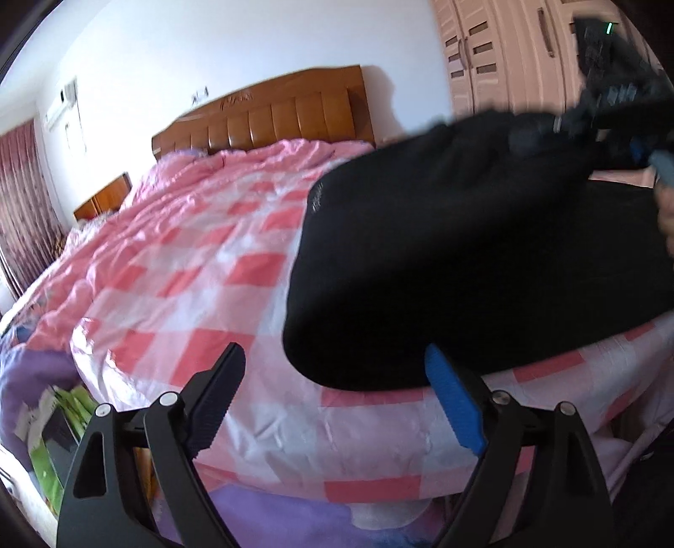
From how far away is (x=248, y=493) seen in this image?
120mm

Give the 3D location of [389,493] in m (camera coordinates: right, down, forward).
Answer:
(0.029, 0.117, 0.103)

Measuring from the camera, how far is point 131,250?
16.97 inches

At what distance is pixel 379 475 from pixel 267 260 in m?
0.219

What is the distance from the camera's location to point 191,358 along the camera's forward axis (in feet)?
0.550

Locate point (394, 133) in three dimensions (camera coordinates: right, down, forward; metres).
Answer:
(0.415, -1.016, 1.603)

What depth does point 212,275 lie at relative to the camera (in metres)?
0.263

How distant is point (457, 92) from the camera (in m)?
1.226

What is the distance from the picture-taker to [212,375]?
0.082m

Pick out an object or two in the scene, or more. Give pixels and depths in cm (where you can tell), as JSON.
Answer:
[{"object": "wooden headboard", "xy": [269, 113], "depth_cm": 144.5}, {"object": "pants", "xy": [484, 261]}, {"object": "bed", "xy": [189, 269], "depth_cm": 28.7}]

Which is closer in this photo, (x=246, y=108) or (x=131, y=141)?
(x=246, y=108)

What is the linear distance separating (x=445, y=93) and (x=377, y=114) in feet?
1.746

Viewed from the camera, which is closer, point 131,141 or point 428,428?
point 428,428

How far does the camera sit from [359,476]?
4.26 inches

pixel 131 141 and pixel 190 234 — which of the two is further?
pixel 131 141

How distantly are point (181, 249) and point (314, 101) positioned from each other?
1516 millimetres

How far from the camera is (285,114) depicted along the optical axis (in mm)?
1441

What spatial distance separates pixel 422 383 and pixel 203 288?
0.222 metres
